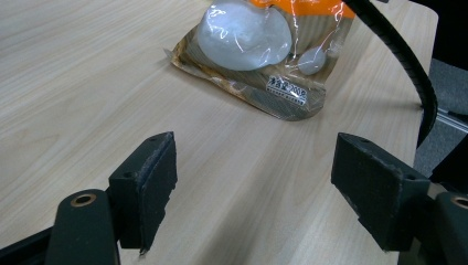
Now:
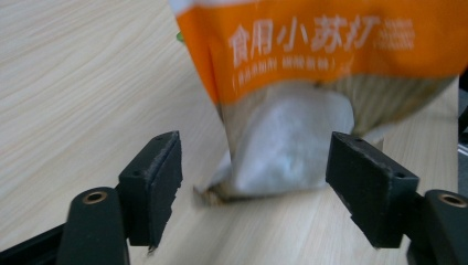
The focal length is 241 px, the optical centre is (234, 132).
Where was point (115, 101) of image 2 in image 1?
[135, 26]
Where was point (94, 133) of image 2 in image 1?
[119, 45]
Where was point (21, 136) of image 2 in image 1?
[63, 45]
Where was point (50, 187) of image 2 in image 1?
[86, 75]
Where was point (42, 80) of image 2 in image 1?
[77, 12]
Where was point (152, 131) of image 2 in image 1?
[165, 45]
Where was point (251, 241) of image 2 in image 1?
[243, 113]
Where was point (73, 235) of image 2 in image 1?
on the gripper
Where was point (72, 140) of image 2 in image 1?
[102, 49]
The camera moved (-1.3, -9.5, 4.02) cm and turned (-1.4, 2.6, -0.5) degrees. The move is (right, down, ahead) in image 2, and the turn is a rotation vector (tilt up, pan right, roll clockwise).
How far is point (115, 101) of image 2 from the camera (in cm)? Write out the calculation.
Same point in image 1: (135, 26)
Lens distortion: small
Without the rotation = (135, 26) rotated by (1.4, -2.6, 0.5) degrees = (122, 16)
Shift in y = 16 − 101 = -85 px
Pixels from centre = 16 − 132 = -116 px
Depth = (focal length × move down − pixels from centre × move ahead) / shift = (241 × (-9.5) − (-116) × 4.02) / (-85) = (-2289.5 − (-466.32)) / (-85) = -1823.18 / (-85) = 21.4 cm
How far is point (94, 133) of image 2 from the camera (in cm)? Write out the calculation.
Same point in image 1: (119, 45)
Lens distortion: small
Without the rotation = (119, 45) rotated by (1.4, -2.6, 0.5) degrees = (105, 35)
Shift in y = 35 − 133 = -98 px
Pixels from centre = 35 − 132 = -97 px
Depth = (focal length × move down − pixels from centre × move ahead) / shift = (241 × (-9.5) − (-97) × 4.02) / (-98) = (-2289.5 − (-389.94)) / (-98) = -1899.56 / (-98) = 19.4 cm
